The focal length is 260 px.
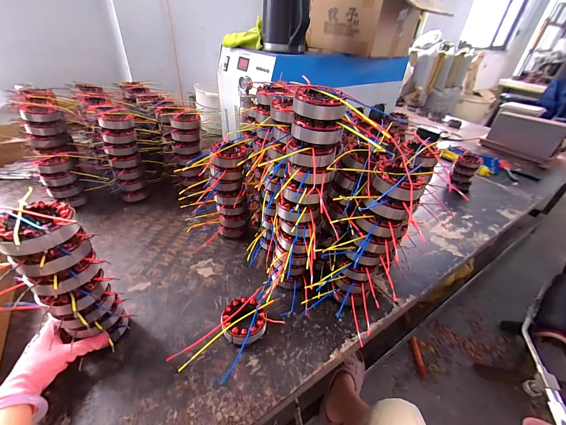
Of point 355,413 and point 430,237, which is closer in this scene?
point 355,413

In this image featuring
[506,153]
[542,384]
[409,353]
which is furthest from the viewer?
[506,153]

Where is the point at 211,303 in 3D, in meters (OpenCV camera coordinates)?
(-0.156, 0.198, 0.568)

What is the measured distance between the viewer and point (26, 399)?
0.34m

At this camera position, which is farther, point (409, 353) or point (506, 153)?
point (506, 153)

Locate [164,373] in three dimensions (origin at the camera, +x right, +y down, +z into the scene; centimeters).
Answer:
(-20.5, 27.8, 45.0)

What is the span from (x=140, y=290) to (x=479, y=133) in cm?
197.2

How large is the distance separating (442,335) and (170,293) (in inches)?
43.04

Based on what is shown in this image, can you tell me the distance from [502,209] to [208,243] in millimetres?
1011

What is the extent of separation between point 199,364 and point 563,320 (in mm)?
1058

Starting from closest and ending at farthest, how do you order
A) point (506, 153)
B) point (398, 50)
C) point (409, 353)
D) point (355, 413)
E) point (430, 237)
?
point (355, 413) → point (430, 237) → point (398, 50) → point (409, 353) → point (506, 153)

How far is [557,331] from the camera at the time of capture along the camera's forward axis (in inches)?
28.92

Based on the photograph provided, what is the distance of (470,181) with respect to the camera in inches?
40.21

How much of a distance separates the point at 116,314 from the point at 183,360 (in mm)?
143

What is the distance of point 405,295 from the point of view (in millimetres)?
622

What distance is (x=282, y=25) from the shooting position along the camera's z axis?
80.8 cm

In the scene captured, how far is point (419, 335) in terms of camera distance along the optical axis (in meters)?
1.13

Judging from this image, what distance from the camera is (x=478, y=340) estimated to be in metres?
1.07

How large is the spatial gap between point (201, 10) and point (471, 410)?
82.58 inches

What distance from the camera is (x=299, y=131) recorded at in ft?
1.43

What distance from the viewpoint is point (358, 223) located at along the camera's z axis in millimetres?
489

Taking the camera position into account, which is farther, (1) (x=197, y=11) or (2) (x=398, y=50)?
(1) (x=197, y=11)

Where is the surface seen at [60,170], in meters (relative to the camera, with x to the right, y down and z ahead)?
(-0.630, -0.117, 0.740)
